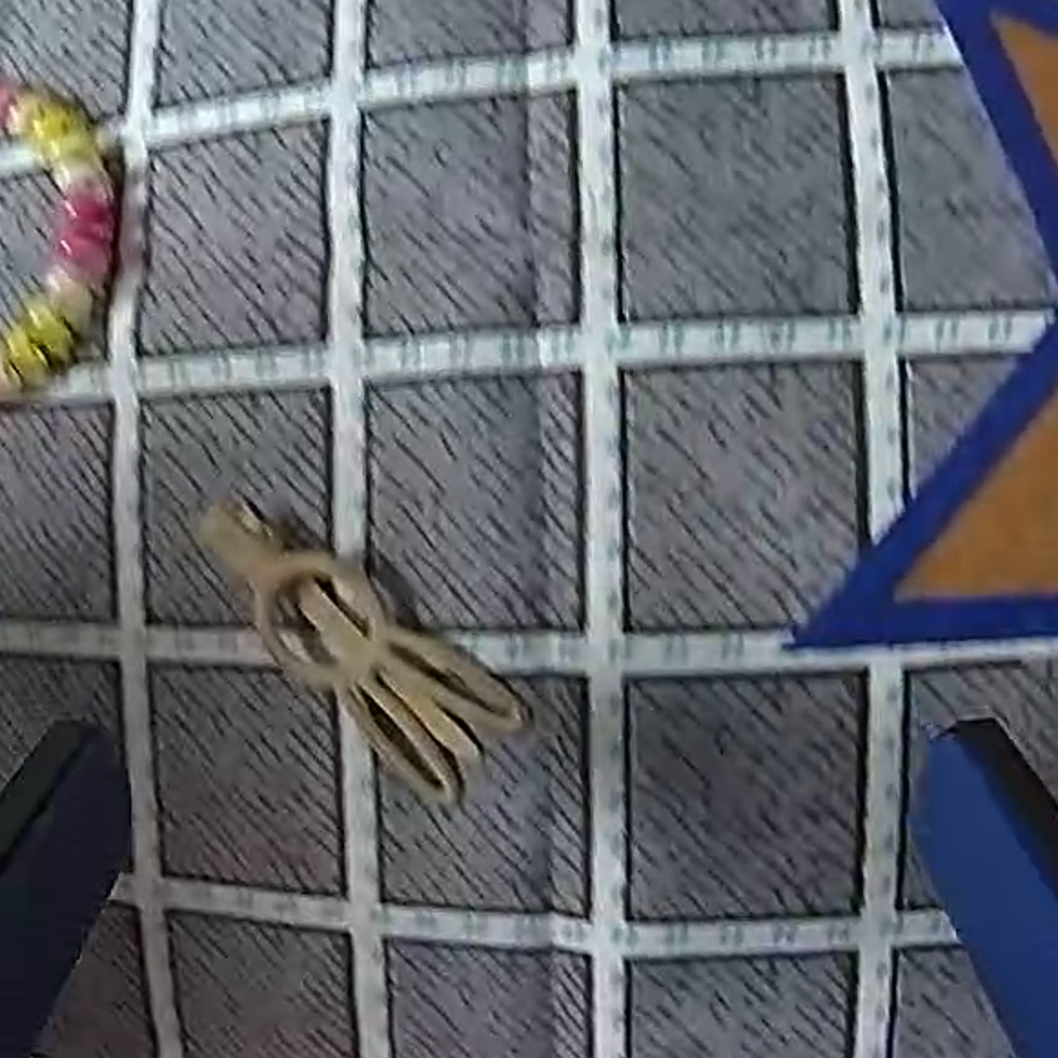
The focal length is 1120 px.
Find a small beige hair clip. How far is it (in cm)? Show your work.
Pixel: (365, 641)
Edges: (203, 511), (483, 762)
Size in the image = sqrt((483 - 203)**2 + (762 - 511)**2) = 376 px
True size ~ 5.8 cm
Distance from the camera = focal length * true size / size in the image = 1120 * 5.8 / 376 = 17.3 cm
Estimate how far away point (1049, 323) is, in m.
0.145
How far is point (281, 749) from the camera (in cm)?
16.7
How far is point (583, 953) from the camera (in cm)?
15.5
